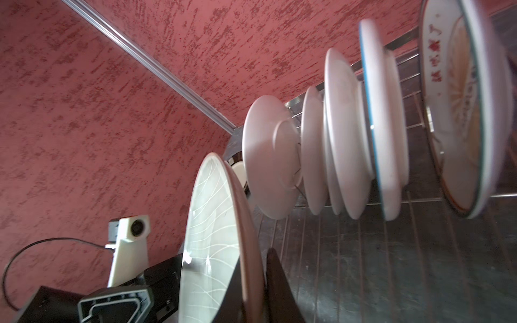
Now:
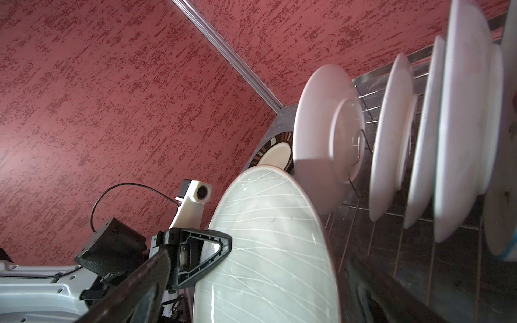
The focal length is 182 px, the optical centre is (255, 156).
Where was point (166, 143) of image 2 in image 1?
[116, 183]
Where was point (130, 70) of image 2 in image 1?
[63, 110]
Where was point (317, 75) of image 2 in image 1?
[255, 105]
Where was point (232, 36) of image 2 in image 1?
[177, 68]
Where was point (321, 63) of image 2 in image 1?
[262, 88]
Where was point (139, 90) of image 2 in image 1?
[77, 130]
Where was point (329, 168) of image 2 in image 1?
[276, 178]
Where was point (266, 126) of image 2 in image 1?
[222, 147]
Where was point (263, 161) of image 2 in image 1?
hidden
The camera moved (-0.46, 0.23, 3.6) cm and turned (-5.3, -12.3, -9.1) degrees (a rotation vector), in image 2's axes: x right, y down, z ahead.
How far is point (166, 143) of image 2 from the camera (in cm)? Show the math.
Match in image 1: (116, 183)
Lens distortion: small
Without the rotation = (116, 183) rotated by (5.3, 12.3, 9.1) degrees = (169, 147)
Parallax in y = 147 - 143 = 4 px, too small to triangulate
Depth ≈ 68.2 cm
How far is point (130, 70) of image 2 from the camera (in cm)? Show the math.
Match in image 1: (63, 110)
Lens distortion: small
Without the rotation = (63, 110) rotated by (5.3, 12.3, 9.1) degrees = (136, 78)
Parallax in y = 78 - 70 = 8 px, too small to triangulate
Depth ≈ 62.2 cm
